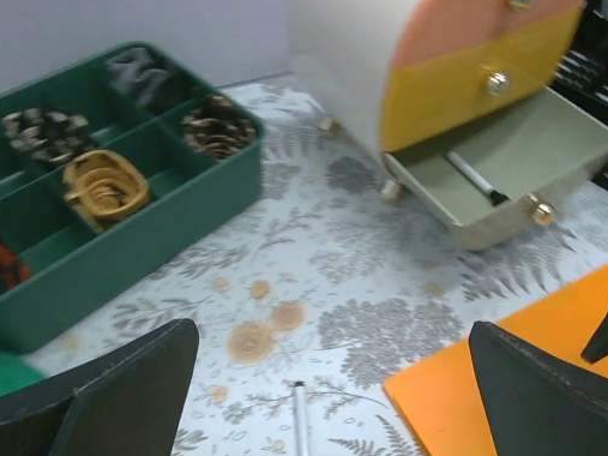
Taking leftward in the camera view as positive, is the sideways position of the gold knob seen at column 499, row 84 minus that of the gripper positive or negative?
Negative.
Would shoving the gold knob seen at column 499, row 84 leftward bring it closer to the middle of the picture?
Yes.
